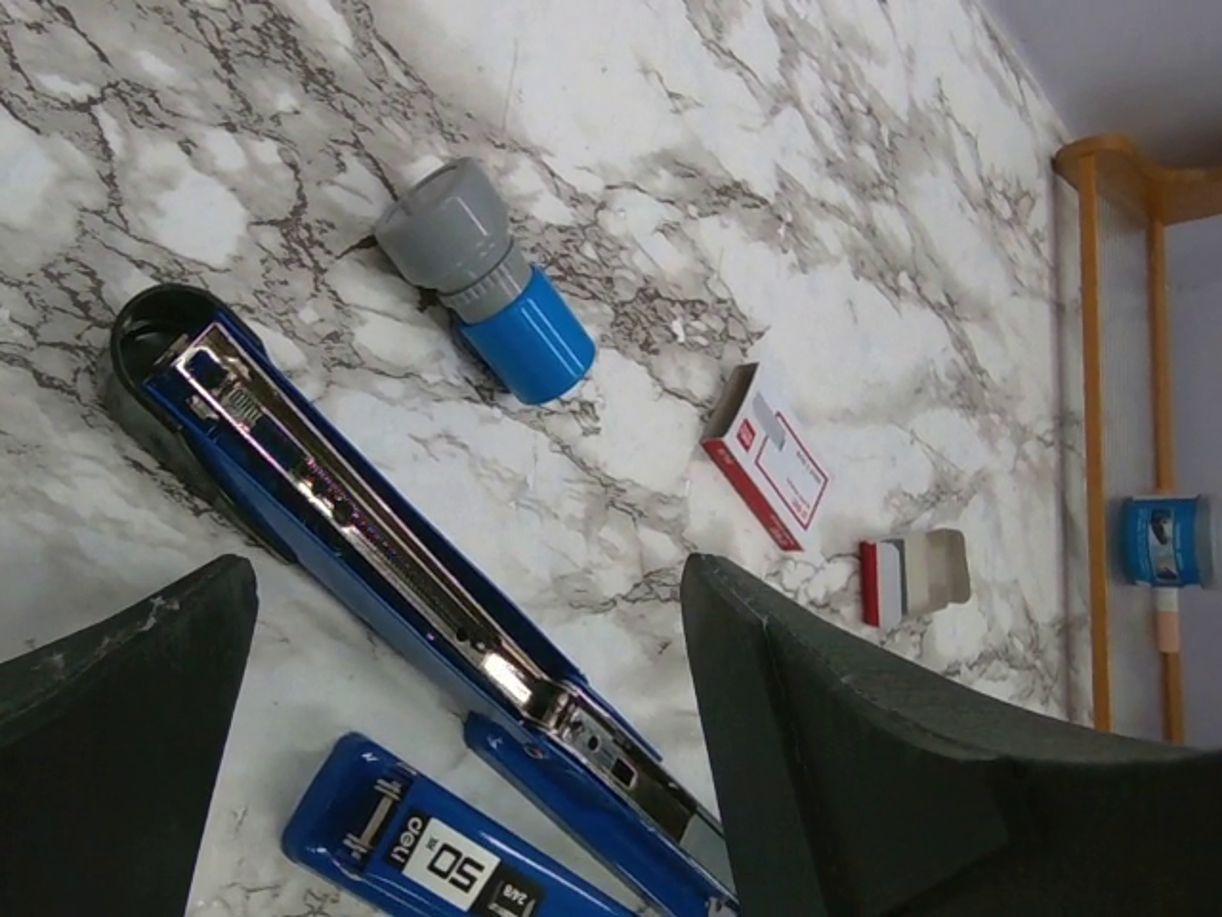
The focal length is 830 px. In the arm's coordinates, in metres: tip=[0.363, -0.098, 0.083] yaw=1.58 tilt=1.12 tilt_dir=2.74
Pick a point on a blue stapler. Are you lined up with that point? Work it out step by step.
Blue stapler: at (203, 400)
Where the gripper would land if lowered vertically: (346, 569)
Offset right in the picture ≈ -0.034 m
Offset up in the picture ≈ 0.033 m
Picture right, in the arm's axes = (cos(yaw), sin(yaw)) = (cos(1.58), sin(1.58)) = (-0.009, 1.000)
Picture up, in the arm's axes = (-sin(yaw), cos(yaw)) = (-1.000, -0.009)
Move = offset right × picture right + offset up × picture up = -0.034 × (-0.009, 1.000) + 0.033 × (-1.000, -0.009) = (-0.033, -0.034) m
Target = tip + move = (0.363, -0.098) + (-0.033, -0.034) = (0.330, -0.132) m
Distance to move = √((-0.033)² + (-0.034)²) = 0.047 m
Lined up (within 0.02 m)? 0.047 ≥ 0.02, so no
